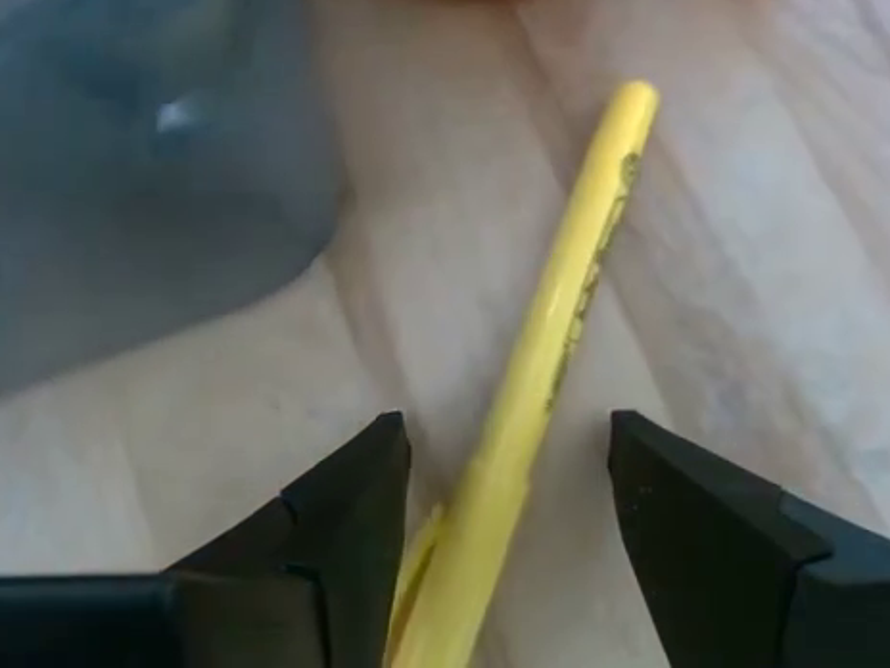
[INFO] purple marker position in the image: no purple marker in this image
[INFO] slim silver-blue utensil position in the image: slim silver-blue utensil not found
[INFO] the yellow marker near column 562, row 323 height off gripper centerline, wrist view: 21 mm up
